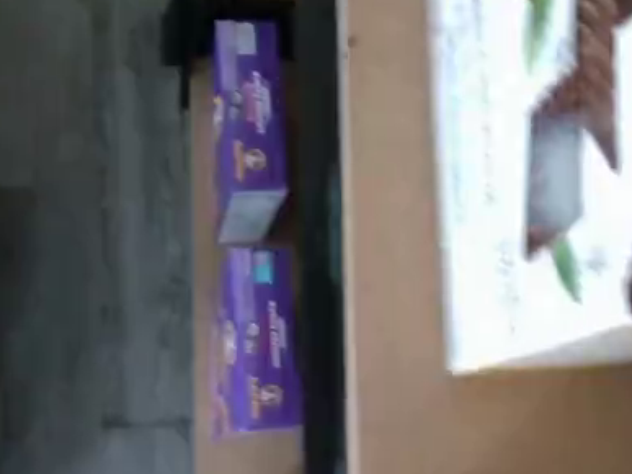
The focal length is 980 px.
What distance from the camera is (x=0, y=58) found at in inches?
41.96

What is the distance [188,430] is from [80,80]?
1.264 ft

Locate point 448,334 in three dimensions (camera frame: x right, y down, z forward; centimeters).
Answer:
(4.0, 2.9, 29.2)

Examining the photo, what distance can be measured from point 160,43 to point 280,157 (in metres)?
0.374

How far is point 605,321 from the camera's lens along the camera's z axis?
192 mm

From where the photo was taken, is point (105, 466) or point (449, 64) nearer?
point (449, 64)

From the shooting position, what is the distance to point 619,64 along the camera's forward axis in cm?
18.7

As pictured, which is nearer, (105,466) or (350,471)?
(350,471)

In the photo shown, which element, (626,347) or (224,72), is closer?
(626,347)

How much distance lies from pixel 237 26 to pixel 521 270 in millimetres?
607

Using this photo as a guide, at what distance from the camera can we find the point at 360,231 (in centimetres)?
29.6

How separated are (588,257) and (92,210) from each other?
89.3 centimetres

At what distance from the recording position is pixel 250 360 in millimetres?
747

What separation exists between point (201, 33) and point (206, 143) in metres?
0.106

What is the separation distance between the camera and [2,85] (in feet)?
3.475

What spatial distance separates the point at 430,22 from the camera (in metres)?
0.314

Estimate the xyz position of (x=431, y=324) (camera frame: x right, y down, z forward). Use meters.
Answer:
(0.035, 0.026, 0.294)

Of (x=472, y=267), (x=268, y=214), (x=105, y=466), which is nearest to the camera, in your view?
(x=472, y=267)

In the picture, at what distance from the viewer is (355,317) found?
0.289m

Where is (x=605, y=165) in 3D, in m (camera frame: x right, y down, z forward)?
(0.057, -0.014, 0.191)

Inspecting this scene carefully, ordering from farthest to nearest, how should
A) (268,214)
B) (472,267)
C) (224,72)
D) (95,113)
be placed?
(95,113), (268,214), (224,72), (472,267)

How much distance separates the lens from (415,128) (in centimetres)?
30.8

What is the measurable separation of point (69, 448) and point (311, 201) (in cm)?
71.8
